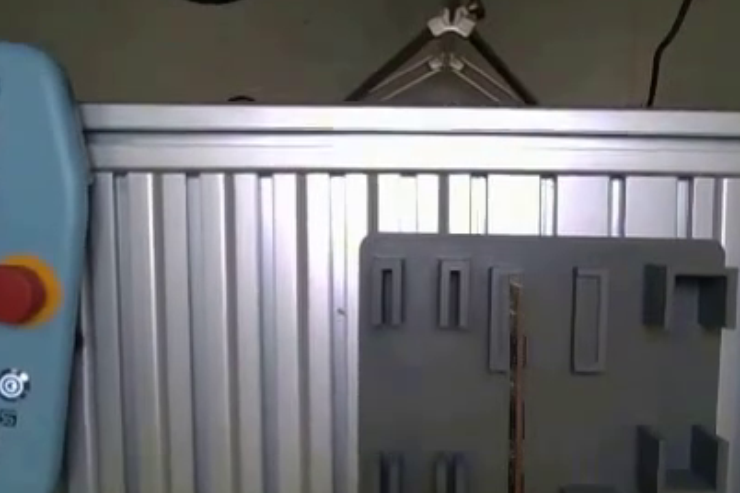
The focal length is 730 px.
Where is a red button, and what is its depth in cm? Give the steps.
Pixel: (11, 293)
Edges: (10, 265), (10, 324)
Span in the image = 324 − 265 = 59 px
True span ≈ 2.9 cm
Depth = focal length × true span / span in the image = 730 × 2.9 / 59 = 35.9 cm
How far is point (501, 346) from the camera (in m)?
0.405
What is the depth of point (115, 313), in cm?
40.3
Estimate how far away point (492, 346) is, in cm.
40.1
